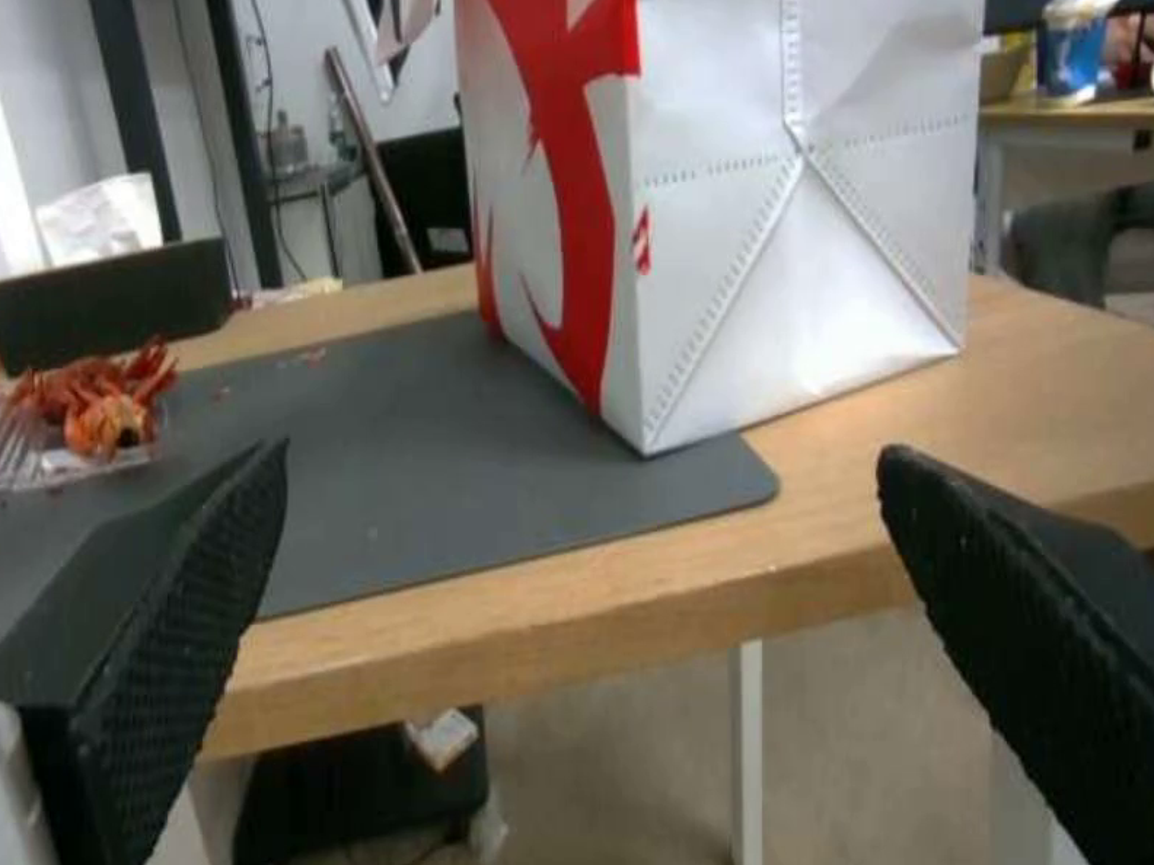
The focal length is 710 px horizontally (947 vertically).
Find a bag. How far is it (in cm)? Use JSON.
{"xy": [719, 96], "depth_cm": 30.4}
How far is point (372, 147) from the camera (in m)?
2.56
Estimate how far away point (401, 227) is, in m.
2.64
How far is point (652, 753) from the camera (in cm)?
129.6
